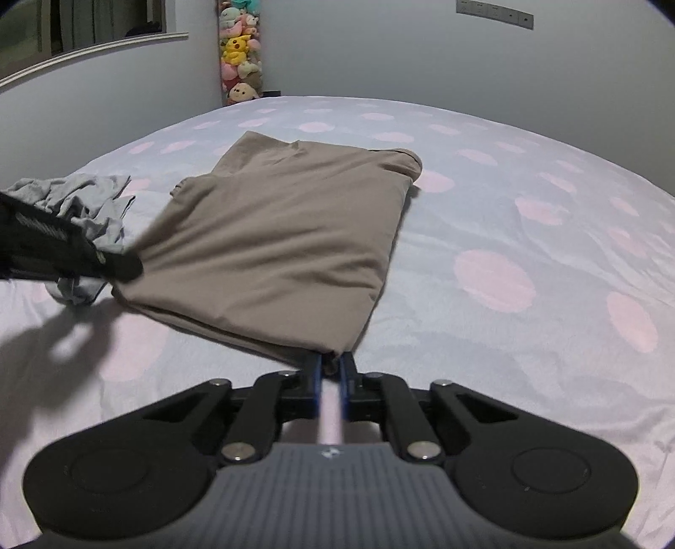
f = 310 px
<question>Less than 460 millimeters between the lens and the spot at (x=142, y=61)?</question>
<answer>no</answer>
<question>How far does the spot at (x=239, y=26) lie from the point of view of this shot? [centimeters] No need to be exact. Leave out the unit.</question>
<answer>128</answer>
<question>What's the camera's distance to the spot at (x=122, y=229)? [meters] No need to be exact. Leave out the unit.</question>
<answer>0.25</answer>
